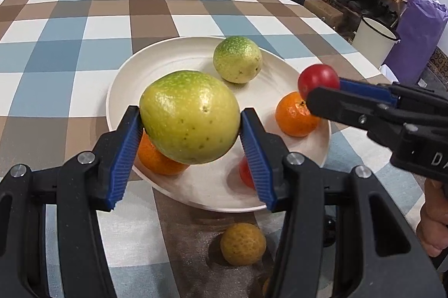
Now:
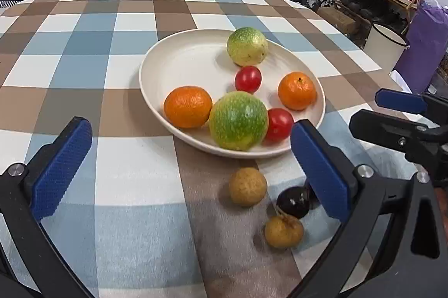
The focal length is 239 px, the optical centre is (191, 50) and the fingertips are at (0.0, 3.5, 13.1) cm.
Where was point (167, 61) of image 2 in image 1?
[142, 79]
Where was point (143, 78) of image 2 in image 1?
[111, 103]
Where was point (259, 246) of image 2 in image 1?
out of view
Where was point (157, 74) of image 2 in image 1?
[129, 98]
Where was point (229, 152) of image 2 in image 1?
[221, 207]
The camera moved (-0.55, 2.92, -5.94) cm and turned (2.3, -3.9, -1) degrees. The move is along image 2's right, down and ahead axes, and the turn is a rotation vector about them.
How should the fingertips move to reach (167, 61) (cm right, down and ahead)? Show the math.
In image 1: (142, 79)
Lens distortion: small
Corrected for the turn = (142, 79) rotated by (-2.3, 3.9, 1) degrees = (158, 88)
Shift in y = 88 - 61 = 27 px
Pixels from centre = 88 - 50 = 38 px
Depth = (focal length * move down - pixels from centre * move ahead) / shift = (239 * 2.92 - 38 * (-5.94)) / 27 = (697.88 - (-225.72)) / 27 = 923.6 / 27 = 34.2 cm
Right of the camera = (x - centre x) * depth / focal length = (167 - 191) * 34.2 / 239 = -3.4 cm
Down from the camera = (y - centre y) * depth / focal length = (61 - 50) * 34.2 / 239 = 1.6 cm
From the fingertips = (right, down, depth) - fingertips = (-3.4, 1.6, 34.2) - (0.0, 3.5, 13.1) = (-3.4, -1.9, 21.1) cm
Would the fingertips close on that exact spot? no
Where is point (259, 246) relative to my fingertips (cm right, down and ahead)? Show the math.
In image 1: out of view, so can't triangulate
Estimated depth ~ 14.6 cm
Right of the camera ~ 5.9 cm
Down from the camera ~ 16.9 cm
From the fingertips = (right, down, depth) - fingertips = (5.9, 16.9, 14.6) - (0.0, 3.5, 13.1) = (5.9, 13.4, 1.5) cm
Would the fingertips close on that exact spot? no
